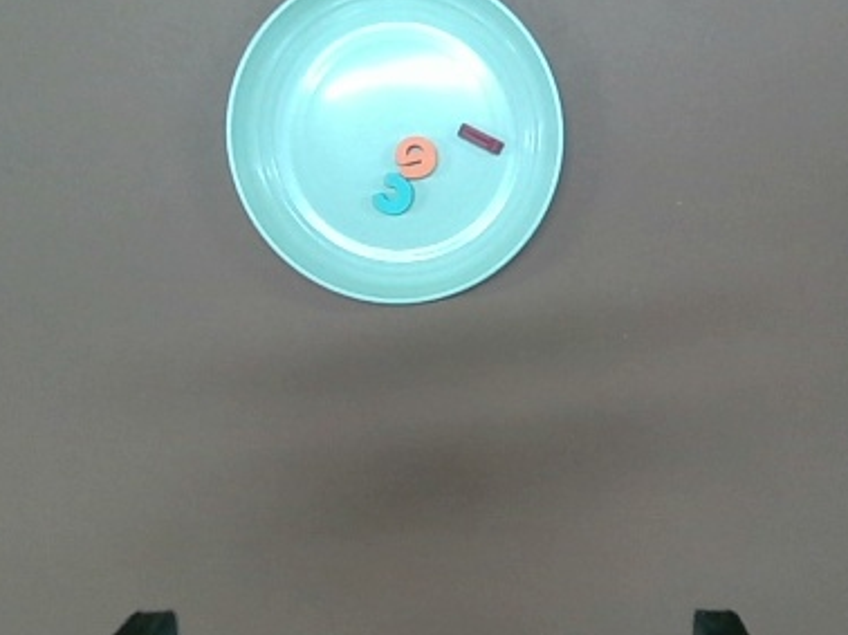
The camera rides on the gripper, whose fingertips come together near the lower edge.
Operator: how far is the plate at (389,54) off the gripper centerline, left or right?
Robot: left by 5.3 cm
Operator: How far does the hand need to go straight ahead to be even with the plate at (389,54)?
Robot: 37.1 cm
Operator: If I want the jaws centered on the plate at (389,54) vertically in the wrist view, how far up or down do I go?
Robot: up by 17.8 cm
